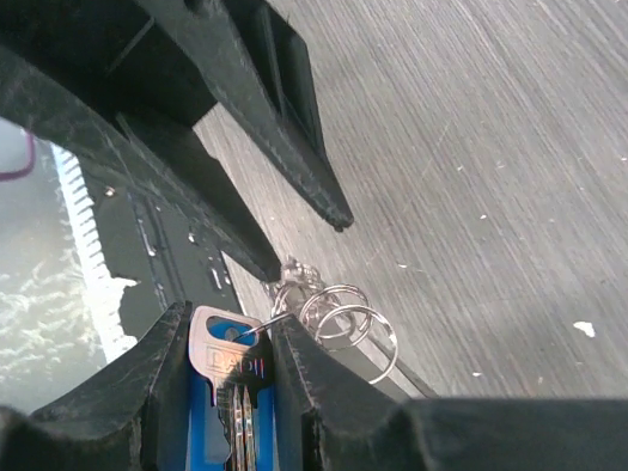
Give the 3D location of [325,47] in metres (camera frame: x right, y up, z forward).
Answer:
(0.007, 0.139, 0.391)

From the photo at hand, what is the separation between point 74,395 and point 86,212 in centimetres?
39.5

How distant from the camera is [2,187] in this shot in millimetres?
480

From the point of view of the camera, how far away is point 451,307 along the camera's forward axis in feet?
1.078

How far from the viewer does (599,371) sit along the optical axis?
298 millimetres

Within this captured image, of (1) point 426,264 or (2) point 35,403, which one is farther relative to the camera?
(2) point 35,403

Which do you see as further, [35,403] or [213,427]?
[35,403]

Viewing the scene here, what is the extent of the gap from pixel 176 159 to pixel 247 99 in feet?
0.112

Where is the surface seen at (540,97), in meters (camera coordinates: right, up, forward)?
(0.135, 0.083, 0.336)

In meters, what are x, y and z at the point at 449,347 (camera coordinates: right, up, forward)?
(0.081, -0.068, 0.325)

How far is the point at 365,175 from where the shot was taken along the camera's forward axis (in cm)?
36.3

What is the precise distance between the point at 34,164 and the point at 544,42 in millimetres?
431

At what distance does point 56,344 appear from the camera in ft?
1.385

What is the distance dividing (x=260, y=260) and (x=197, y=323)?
48 millimetres

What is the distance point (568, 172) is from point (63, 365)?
1.313 ft

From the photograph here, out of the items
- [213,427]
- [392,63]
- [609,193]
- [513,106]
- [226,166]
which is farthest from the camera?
[226,166]

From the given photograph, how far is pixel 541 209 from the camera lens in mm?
323

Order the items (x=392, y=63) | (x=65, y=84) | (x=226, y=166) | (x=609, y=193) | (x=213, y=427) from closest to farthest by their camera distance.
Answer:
(x=213, y=427)
(x=65, y=84)
(x=609, y=193)
(x=392, y=63)
(x=226, y=166)

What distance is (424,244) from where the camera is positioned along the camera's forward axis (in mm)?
341

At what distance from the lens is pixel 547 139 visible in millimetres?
330

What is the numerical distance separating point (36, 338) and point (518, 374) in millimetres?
384

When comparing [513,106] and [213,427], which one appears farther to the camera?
[513,106]

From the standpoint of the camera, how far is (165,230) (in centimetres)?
40.8
